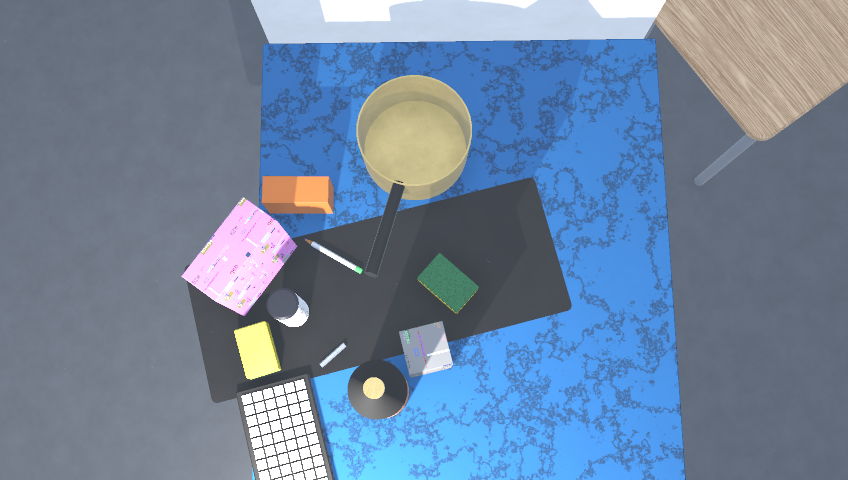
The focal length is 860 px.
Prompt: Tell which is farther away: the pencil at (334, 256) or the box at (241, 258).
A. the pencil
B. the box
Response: A. the pencil

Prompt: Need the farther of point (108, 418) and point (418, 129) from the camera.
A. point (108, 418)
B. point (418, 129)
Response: A. point (108, 418)

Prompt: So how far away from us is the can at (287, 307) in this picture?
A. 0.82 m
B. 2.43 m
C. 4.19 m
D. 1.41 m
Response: D. 1.41 m

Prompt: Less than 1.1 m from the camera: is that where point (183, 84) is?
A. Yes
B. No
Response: B. No

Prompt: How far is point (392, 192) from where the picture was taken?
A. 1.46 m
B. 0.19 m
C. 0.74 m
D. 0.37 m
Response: A. 1.46 m

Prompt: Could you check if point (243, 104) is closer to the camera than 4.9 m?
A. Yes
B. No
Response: A. Yes

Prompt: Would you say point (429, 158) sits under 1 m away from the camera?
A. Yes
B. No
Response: B. No

